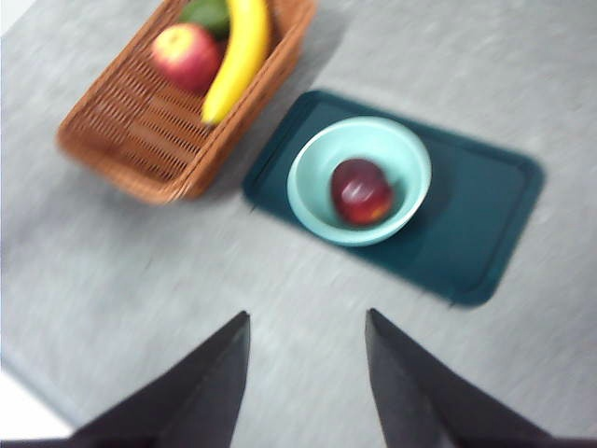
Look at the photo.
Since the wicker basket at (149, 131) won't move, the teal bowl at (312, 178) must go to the left in the image to meet it.
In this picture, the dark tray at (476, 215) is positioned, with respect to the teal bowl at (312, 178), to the right.
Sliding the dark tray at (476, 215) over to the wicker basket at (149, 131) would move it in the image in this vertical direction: up.
